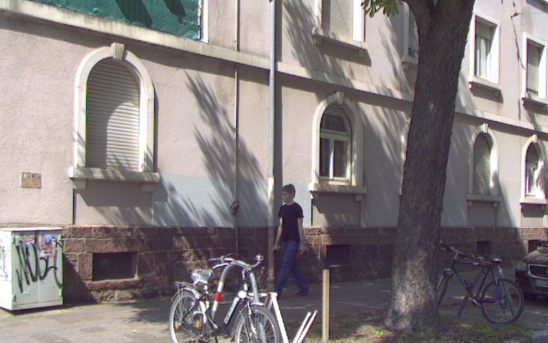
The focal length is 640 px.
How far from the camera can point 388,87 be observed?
14.6 meters

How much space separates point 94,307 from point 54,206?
1.53m

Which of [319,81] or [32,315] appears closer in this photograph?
[32,315]

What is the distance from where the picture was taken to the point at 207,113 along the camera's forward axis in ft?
36.4

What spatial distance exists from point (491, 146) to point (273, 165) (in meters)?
8.70

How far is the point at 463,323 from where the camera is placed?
864cm

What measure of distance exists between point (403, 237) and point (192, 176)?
418cm

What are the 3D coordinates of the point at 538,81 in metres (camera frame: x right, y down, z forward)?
(8.12, -2.65, 20.47)

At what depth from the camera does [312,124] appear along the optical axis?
42.6 ft

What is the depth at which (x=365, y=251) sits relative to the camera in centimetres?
1385

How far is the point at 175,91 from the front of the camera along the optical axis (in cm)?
1066

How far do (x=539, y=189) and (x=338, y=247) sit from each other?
9707 millimetres

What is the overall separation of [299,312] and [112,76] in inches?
179

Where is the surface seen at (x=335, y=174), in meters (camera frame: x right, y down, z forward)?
(1.29, 0.07, 13.88)

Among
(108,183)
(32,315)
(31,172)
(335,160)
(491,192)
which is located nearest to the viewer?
(32,315)

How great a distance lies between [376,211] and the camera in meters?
14.4

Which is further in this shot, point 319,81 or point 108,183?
point 319,81

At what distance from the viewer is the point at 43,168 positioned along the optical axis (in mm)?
8980

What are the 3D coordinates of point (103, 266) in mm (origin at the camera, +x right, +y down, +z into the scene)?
(-2605, 1395, 9636)

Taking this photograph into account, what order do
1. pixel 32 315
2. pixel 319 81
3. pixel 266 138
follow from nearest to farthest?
pixel 32 315
pixel 266 138
pixel 319 81

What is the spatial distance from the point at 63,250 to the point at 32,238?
504 millimetres

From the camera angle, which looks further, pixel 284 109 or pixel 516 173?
pixel 516 173

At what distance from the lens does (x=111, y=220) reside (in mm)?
9754
